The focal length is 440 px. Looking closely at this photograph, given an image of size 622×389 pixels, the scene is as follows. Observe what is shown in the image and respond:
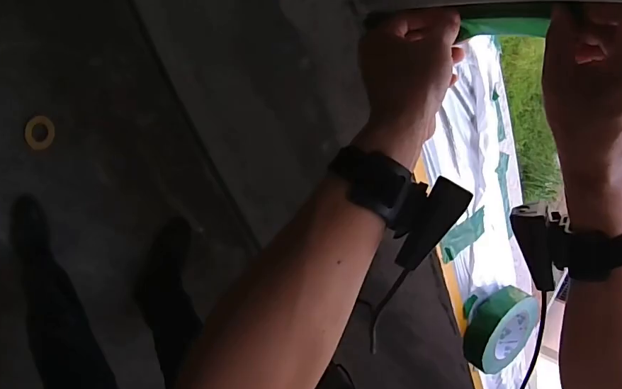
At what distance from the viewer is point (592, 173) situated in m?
0.237

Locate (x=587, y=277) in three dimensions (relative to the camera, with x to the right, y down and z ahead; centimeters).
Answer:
(19.2, 6.0, 25.8)

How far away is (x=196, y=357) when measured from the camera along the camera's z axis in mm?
251

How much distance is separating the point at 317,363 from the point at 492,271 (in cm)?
35.2

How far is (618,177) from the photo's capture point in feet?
0.768

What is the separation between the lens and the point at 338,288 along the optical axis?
0.273 m

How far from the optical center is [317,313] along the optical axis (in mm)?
265

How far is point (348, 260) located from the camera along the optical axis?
10.83 inches

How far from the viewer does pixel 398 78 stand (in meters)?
0.295

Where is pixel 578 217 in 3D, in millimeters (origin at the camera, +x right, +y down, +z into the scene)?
(180, 16, 256)

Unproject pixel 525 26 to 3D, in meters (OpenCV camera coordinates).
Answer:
(0.178, -0.145, 0.319)

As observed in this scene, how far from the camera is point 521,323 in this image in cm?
56.5

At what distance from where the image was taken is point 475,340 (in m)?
0.532
